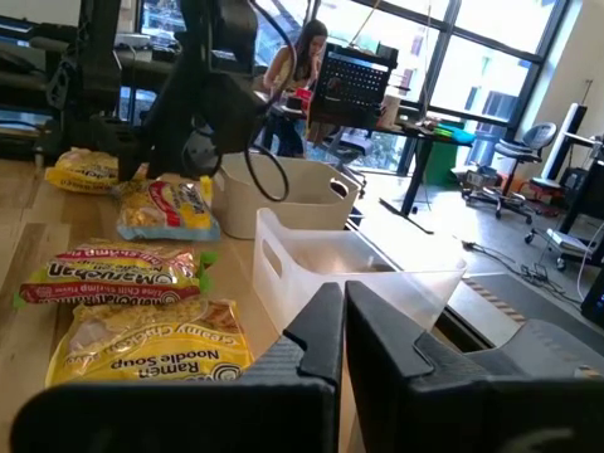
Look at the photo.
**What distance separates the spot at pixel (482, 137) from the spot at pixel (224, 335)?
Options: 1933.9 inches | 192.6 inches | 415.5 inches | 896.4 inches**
192.6 inches

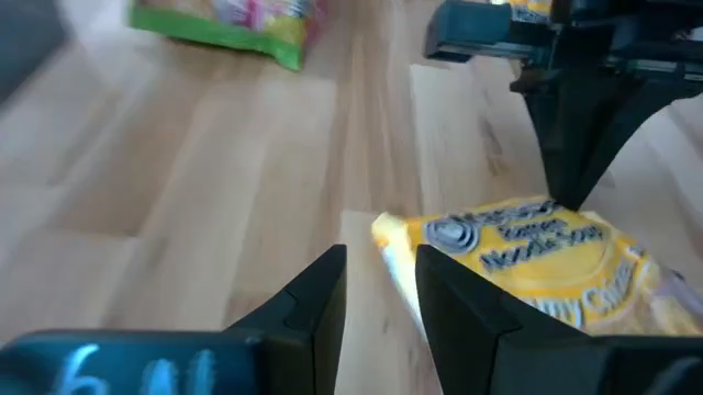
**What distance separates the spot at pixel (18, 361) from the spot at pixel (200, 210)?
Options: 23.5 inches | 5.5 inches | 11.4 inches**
5.5 inches

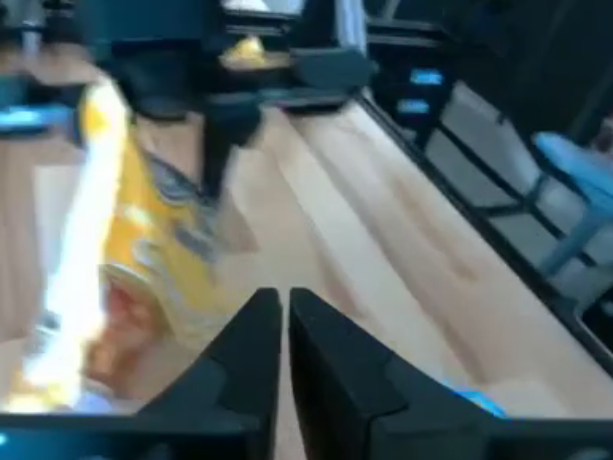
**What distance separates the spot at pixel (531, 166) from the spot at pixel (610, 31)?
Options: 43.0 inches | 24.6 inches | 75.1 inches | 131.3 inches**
24.6 inches

